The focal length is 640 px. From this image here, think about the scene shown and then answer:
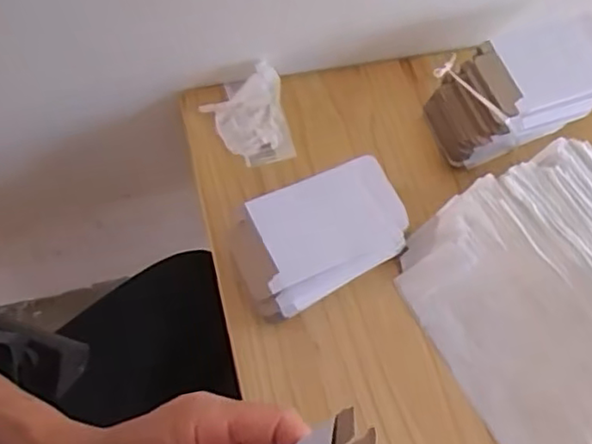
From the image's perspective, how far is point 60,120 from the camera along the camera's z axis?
82.2 centimetres

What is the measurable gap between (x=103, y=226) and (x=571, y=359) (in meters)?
0.715

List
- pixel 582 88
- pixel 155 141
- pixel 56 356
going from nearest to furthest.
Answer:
pixel 56 356 < pixel 582 88 < pixel 155 141

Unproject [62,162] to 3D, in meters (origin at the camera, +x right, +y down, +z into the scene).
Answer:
(-0.313, -0.082, 0.886)

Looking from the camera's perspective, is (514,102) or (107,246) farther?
(107,246)

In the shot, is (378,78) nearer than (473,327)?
No

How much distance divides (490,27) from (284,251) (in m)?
0.433

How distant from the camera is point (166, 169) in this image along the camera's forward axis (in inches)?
35.96

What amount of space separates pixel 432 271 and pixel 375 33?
12.33 inches

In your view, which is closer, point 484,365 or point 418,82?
point 484,365

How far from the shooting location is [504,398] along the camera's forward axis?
61.0 cm

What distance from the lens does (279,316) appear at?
0.633 metres

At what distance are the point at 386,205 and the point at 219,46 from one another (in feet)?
0.905

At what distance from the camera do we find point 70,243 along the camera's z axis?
3.416 feet

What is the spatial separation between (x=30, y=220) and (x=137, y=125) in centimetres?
26.1

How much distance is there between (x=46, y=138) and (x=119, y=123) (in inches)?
3.80

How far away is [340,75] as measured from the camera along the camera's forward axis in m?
0.800

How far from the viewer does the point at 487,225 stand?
64.3cm

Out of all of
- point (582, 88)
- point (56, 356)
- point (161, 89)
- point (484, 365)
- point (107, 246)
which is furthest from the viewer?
point (107, 246)

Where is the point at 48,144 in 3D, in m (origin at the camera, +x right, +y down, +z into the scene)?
(-0.320, -0.102, 0.853)

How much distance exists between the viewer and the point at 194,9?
69.0cm

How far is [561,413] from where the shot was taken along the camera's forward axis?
0.586 meters

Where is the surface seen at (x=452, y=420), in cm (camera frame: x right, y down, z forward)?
(15.3, 19.4, 62.0)
